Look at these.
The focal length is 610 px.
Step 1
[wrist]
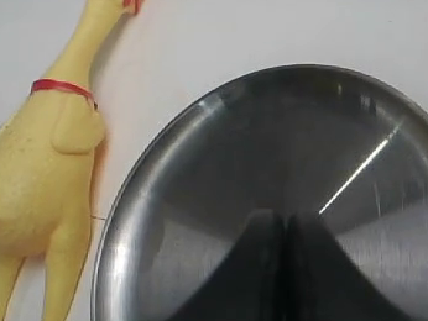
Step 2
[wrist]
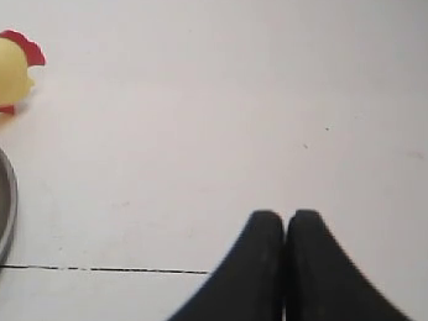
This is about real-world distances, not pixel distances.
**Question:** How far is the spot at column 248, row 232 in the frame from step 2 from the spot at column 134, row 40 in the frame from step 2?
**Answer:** Around 48.2 cm, point to point.

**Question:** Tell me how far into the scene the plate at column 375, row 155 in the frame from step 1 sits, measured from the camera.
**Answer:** Looks like 37.9 cm.

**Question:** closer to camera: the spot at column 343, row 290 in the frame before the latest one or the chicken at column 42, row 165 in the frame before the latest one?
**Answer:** The spot at column 343, row 290 in the frame before the latest one is closest.

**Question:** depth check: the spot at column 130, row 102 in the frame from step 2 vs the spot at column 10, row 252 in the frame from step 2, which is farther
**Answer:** The spot at column 130, row 102 in the frame from step 2 is more distant.

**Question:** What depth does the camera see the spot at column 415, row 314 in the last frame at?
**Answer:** 31.9 cm, roughly.

